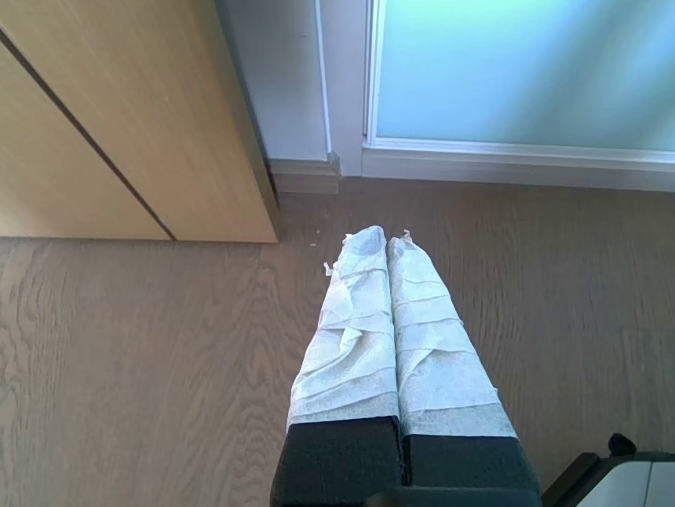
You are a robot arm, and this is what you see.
Find the depth of the spot at pixel (x=176, y=341). I need it in cm.
72.8 centimetres
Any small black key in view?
No
Locate the floor and estimate the distance from the camera (cm). Write "n/a" for anything that's not in the picture.
(x=65, y=358), 71.9 centimetres
